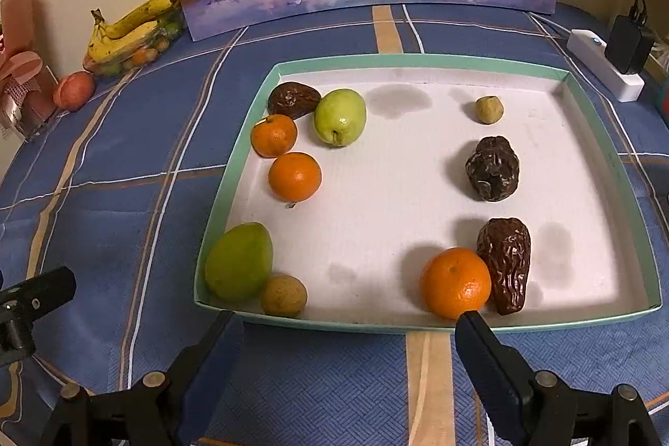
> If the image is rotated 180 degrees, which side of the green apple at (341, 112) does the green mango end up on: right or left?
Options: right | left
right
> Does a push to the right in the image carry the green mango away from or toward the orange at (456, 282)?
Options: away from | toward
toward
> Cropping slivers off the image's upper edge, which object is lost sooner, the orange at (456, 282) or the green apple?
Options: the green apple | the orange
the green apple
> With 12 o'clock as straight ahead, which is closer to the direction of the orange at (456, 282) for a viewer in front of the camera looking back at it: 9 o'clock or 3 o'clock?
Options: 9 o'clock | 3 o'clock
9 o'clock
